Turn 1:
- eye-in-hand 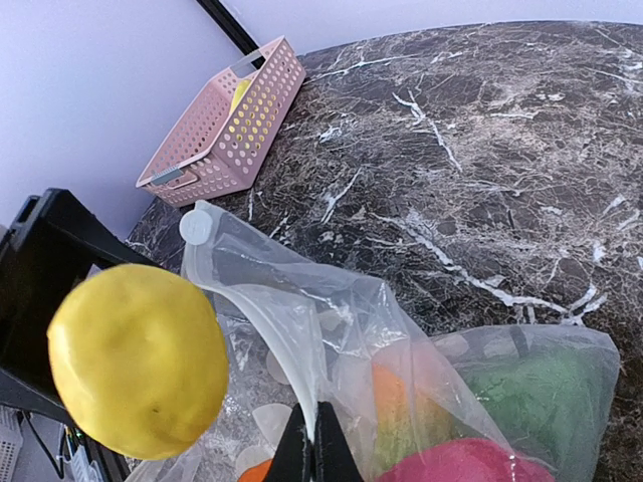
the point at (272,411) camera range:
9 inches
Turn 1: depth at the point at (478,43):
14 inches
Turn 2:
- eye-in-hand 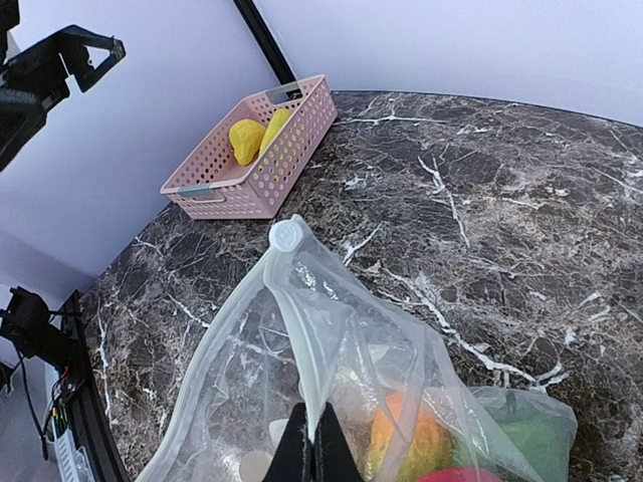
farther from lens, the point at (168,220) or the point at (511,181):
The point at (168,220)
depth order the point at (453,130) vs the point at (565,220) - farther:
The point at (453,130)
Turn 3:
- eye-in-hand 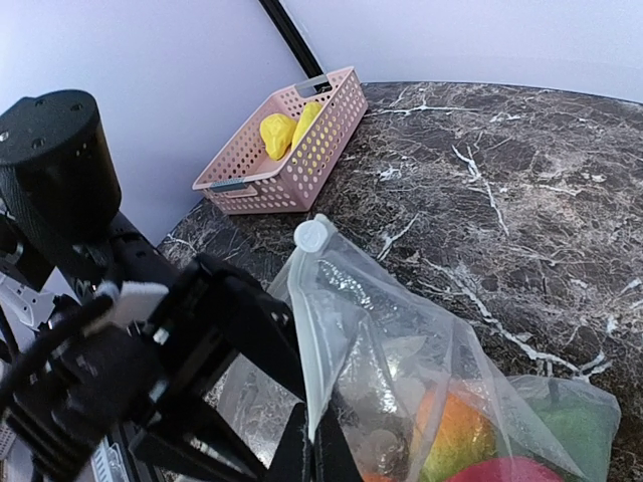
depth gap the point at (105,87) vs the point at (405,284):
9 inches
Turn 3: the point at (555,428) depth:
6 inches
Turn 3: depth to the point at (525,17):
14 inches
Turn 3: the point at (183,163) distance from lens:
28 inches
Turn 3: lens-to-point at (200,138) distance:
28 inches
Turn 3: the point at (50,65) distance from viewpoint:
19 inches
